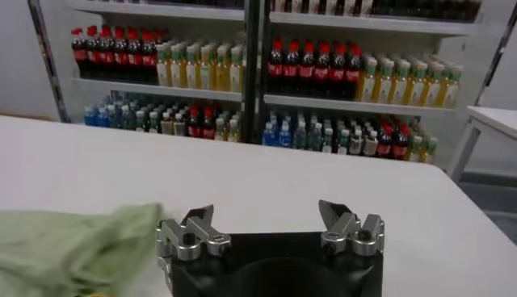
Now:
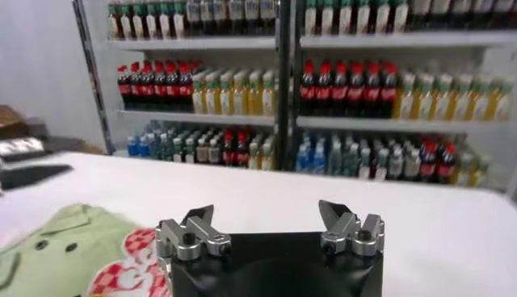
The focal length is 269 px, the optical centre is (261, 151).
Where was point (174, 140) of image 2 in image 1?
[136, 113]
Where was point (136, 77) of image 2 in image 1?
[93, 42]
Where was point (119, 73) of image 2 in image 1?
[74, 37]
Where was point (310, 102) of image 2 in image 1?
[278, 79]
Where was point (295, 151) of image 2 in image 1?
[261, 128]
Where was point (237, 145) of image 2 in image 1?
[203, 121]
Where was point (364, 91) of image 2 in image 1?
[330, 71]
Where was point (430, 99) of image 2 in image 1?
[389, 83]
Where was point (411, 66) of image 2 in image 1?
[374, 50]
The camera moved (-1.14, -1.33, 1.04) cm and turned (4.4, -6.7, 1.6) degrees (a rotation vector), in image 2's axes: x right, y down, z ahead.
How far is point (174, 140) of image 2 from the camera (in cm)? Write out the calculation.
Match in image 1: (136, 113)
Lens distortion: small
With the camera's turn undone = (136, 113) rotated by (-4.4, 6.7, -1.6) degrees = (173, 138)
Shift in y = 138 - 140 = -2 px, too small to triangulate
Estimated depth ≈ 148.9 cm
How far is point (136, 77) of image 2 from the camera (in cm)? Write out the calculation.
Match in image 1: (93, 42)
Lens distortion: small
With the camera's turn undone = (93, 42) rotated by (-4.4, 6.7, -1.6) degrees = (135, 75)
Shift in y = 75 - 77 = -2 px, too small to triangulate
Estimated depth ≈ 141.9 cm
